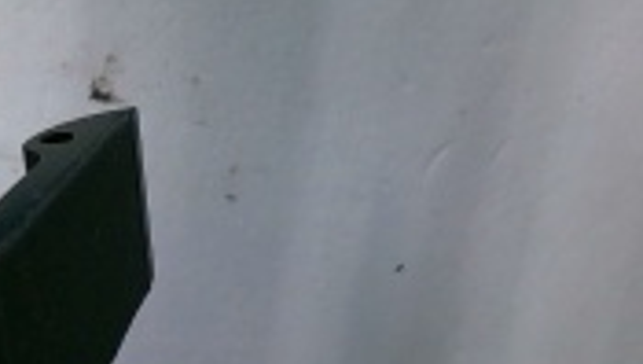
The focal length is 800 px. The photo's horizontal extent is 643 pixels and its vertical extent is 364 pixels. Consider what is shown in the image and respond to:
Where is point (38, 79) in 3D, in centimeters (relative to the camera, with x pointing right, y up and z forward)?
(-7.4, 2.7, 21.3)

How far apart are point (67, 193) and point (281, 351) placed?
5.63 inches

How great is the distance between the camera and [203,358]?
22.5 cm

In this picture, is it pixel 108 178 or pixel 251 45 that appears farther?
pixel 251 45

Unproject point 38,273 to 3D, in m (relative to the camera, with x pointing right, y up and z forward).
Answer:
(-0.027, -0.009, 0.079)

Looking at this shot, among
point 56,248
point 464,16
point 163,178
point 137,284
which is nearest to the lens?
point 56,248

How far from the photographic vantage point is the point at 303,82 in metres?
0.202

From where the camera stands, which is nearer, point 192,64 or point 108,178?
point 108,178

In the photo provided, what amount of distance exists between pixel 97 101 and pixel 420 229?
9.1cm

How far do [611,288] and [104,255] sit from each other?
5.80 inches

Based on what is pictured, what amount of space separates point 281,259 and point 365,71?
5.5 cm

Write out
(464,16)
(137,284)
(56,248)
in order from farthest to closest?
(464,16), (137,284), (56,248)

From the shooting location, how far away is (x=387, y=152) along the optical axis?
0.666ft

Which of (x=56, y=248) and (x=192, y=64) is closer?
(x=56, y=248)

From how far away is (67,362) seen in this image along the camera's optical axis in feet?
0.279

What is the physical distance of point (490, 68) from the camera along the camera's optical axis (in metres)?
0.194

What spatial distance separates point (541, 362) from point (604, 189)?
0.162 ft

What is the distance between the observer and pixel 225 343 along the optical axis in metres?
0.223

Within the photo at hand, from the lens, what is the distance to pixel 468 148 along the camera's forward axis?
0.655ft

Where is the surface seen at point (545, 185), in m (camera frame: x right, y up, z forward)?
(0.057, -0.001, 0.199)

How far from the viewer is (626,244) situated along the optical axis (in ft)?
0.654

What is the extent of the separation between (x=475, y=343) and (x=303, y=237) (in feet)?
0.176

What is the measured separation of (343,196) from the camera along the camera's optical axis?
0.208 m
